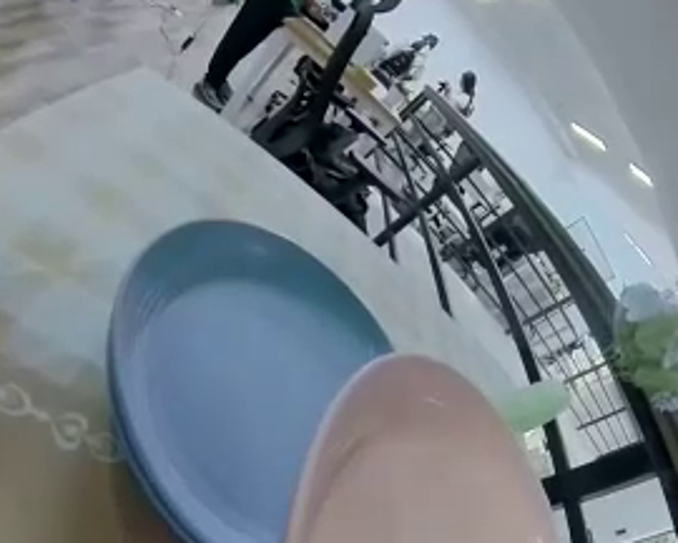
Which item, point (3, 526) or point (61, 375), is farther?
point (61, 375)

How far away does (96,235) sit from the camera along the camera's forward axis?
228 millimetres

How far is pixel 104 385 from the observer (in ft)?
0.550

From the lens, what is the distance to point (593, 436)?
4.533m

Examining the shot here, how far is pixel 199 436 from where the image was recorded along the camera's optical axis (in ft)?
0.590

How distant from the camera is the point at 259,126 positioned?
146.9cm

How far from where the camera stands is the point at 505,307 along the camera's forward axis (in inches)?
41.35

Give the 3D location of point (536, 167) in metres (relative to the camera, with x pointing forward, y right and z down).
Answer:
(4.669, 2.383, -1.358)

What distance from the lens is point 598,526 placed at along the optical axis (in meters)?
4.070

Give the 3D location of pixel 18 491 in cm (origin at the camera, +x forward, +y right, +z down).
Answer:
(10.6, -13.4, 8.2)

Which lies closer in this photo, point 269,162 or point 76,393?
point 76,393

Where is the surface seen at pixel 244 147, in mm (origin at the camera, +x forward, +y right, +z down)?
(477, -112, -157)

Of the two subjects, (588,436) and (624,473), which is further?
(588,436)

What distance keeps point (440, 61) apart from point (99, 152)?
196.43 inches

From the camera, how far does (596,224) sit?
178.12 inches

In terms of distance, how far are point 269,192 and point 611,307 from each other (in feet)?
2.468

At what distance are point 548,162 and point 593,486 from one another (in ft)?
15.931

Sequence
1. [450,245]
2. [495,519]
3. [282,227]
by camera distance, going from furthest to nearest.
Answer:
[450,245], [282,227], [495,519]

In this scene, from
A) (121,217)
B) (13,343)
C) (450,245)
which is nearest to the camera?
(13,343)

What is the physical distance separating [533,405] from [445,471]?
33.8cm

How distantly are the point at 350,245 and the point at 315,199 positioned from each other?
0.253 feet

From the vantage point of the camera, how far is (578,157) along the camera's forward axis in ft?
14.613

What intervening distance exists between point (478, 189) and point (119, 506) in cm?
437.6
